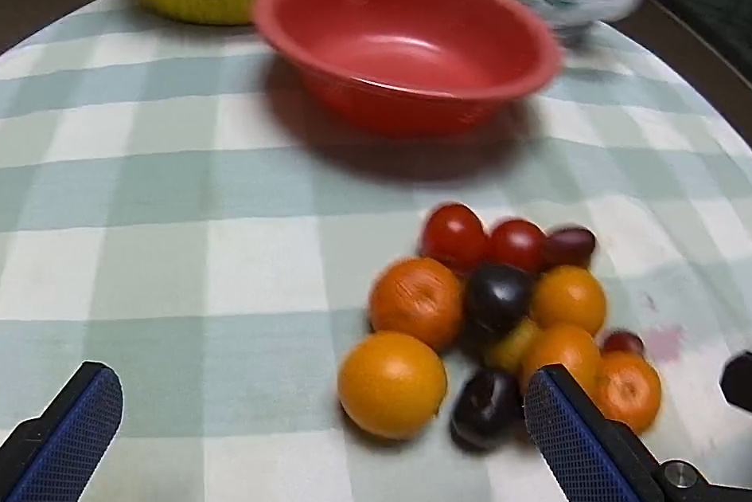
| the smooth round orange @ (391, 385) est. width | 1.5 inches |
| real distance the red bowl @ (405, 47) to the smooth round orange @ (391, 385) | 11.1 inches |
